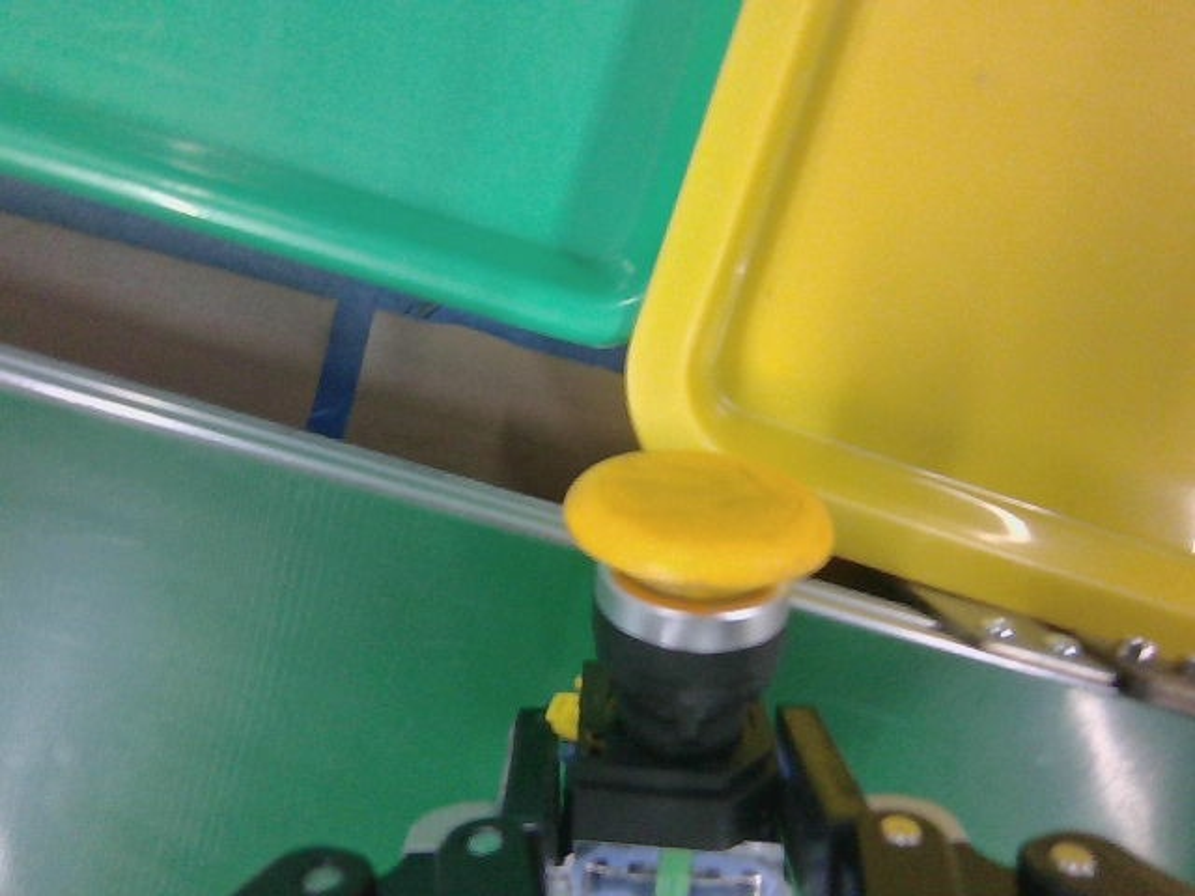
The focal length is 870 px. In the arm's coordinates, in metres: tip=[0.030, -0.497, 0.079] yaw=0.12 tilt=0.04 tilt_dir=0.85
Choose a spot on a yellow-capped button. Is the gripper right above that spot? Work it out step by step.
Yellow-capped button: at (699, 523)
Going straight down, the gripper lands at: (665, 760)
Offset right in the image ≈ 0.004 m
Offset up in the image ≈ 0.049 m
Image right, in the arm's axes = (cos(yaw), sin(yaw)) = (cos(0.12), sin(0.12)) = (0.993, 0.120)
Image up, in the arm's axes = (-sin(yaw), cos(yaw)) = (-0.120, 0.993)
Move = offset right × image right + offset up × image up = 0.004 × (0.993, 0.120) + 0.049 × (-0.120, 0.993) = (-0.002, 0.049) m
Goal = tip + move = (0.030, -0.497) + (-0.002, 0.049) = (0.028, -0.448) m
Length of the move = √((-0.002)² + 0.049²) = 0.049 m
Lined up (within 0.02 m)? 0.049 ≥ 0.02, so no
